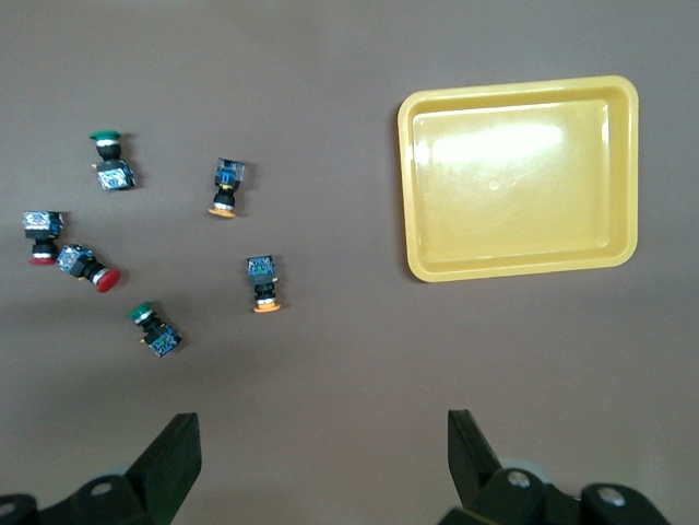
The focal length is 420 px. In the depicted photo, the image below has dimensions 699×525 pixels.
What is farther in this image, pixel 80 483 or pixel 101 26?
pixel 80 483

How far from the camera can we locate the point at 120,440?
66.5cm

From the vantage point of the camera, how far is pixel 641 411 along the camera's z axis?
660mm

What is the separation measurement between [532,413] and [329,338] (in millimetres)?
341

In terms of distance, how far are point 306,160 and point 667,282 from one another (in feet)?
1.87

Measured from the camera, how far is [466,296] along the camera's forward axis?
634 mm

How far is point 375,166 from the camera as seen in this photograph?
607 mm

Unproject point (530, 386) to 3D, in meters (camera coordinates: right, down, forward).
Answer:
(0.277, 0.190, 0.654)

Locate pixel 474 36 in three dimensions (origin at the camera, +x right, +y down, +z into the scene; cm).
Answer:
(17.0, -31.6, 58.3)

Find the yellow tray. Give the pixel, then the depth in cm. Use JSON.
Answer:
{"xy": [520, 174], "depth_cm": 61.0}

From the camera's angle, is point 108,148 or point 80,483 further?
point 80,483

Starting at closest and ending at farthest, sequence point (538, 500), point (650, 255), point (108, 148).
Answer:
point (538, 500) → point (108, 148) → point (650, 255)

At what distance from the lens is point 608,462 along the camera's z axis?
67.2 centimetres

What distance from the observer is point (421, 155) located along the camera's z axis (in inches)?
23.90

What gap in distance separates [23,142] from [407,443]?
72.7cm

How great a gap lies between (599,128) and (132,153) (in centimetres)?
67.2

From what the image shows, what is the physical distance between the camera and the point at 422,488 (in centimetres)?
67.7

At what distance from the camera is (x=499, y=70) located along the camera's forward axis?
58.9cm
